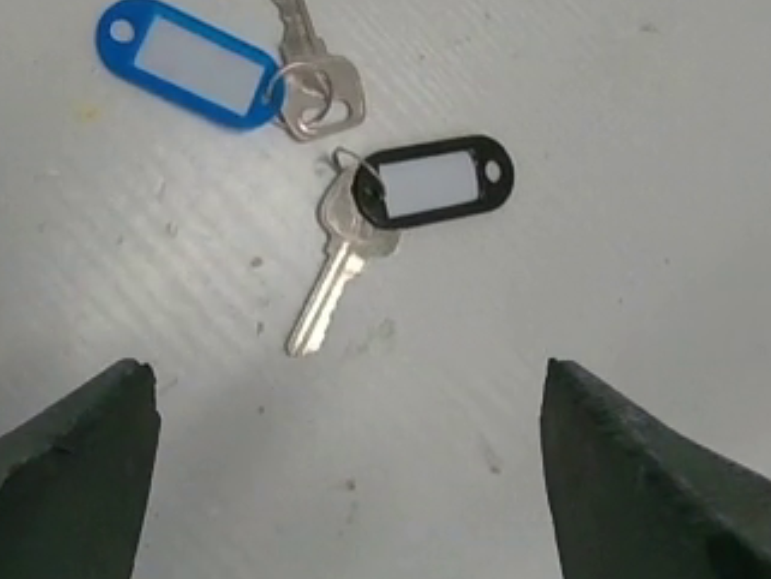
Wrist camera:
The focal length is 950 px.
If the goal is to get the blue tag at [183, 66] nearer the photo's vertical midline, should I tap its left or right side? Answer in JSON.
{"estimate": "left"}
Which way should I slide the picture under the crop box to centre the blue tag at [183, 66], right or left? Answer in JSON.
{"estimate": "right"}
